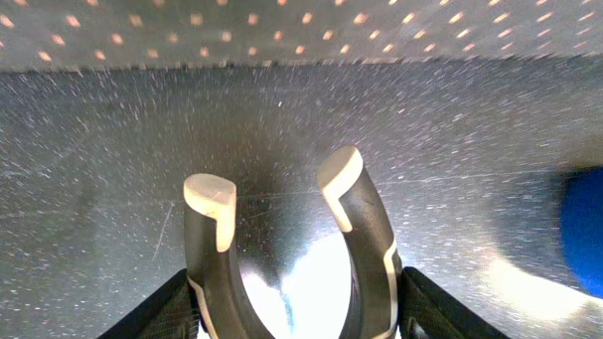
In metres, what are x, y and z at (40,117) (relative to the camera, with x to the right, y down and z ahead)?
(-0.139, -0.027, 0.165)

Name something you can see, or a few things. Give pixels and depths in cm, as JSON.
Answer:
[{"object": "pegboard", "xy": [276, 27], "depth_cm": 16.1}]

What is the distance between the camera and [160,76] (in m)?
0.18

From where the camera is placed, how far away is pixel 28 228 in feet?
0.53

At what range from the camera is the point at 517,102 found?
0.22m

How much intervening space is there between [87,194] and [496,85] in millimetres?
257

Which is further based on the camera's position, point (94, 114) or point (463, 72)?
point (463, 72)

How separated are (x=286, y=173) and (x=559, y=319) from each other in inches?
8.02

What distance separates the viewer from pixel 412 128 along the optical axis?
0.20 meters

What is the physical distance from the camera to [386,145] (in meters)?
0.20

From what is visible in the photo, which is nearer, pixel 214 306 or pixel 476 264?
pixel 214 306

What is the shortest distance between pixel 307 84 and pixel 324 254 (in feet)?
0.33

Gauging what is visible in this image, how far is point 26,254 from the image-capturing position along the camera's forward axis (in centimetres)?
16.0

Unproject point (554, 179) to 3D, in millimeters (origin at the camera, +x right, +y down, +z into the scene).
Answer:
(170, 7, 221)

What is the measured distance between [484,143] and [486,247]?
6.6 centimetres

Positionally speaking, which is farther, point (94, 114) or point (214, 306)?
point (94, 114)

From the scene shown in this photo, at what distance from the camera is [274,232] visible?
18.4cm

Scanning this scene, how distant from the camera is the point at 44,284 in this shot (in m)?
0.16
